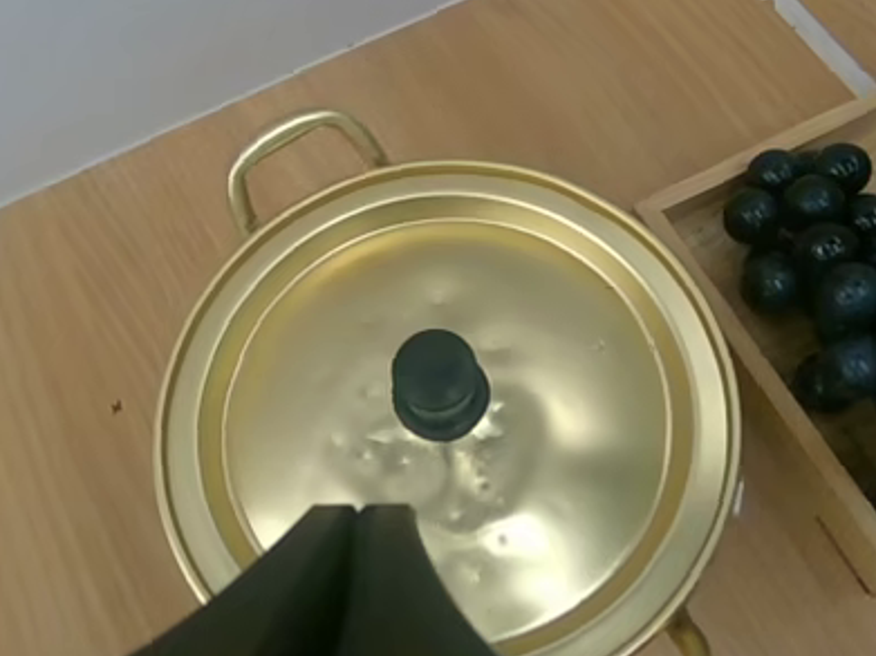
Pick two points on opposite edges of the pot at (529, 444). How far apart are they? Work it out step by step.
Real size ≈ 17.0 cm
Edge pixels: (185, 330), (731, 505)
Size in the image = √((731 - 185)² + (505 - 330)²) = 573 px
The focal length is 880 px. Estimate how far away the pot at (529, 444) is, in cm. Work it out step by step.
Depth = focal length · real size / size in the image = 880 · 17.0 / 573 = 26.1 cm
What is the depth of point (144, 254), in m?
0.372
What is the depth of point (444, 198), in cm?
28.7
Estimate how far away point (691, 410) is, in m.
0.252
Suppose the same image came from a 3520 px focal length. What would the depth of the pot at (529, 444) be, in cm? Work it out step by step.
Depth = focal length · real size / size in the image = 3520 · 17.0 / 573 = 104.4 cm
